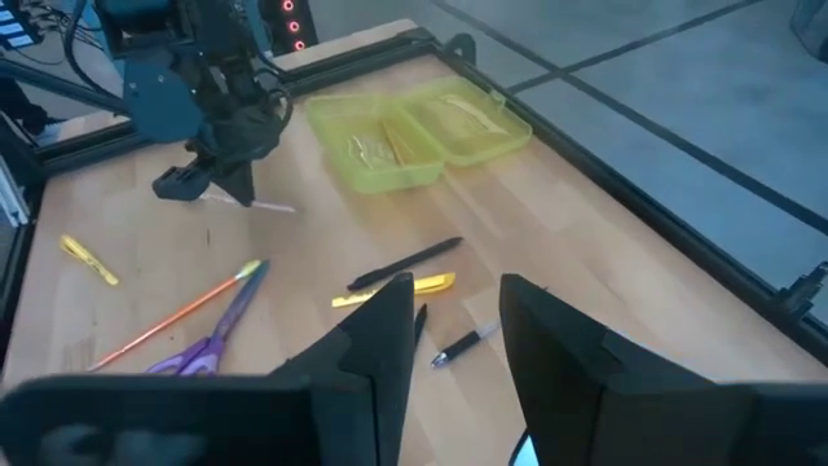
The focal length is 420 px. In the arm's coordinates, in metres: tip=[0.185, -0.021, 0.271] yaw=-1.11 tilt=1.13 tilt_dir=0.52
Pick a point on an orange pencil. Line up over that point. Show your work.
Orange pencil: at (251, 266)
Where the gripper would land: below the image
Gap right in the image ≈ -0.241 m
Gap up in the image ≈ 0.257 m
Image right, in the arm's axes = (cos(yaw), sin(yaw)) = (cos(-1.11), sin(-1.11)) = (0.445, -0.896)
Image up, in the arm's axes = (-sin(yaw), cos(yaw)) = (0.896, 0.445)
Move = gap right * image right + gap up * image up = -0.241 * (0.445, -0.896) + 0.257 * (0.896, 0.445) = (0.123, 0.330) m
New position = tip + move = (0.185, -0.021) + (0.123, 0.330) = (0.308, 0.309) m
Length of the move = sqrt(0.123^2 + 0.330^2) = 0.352 m
Already lined up (within 0.02 m)? 0.352 >= 0.02, so no
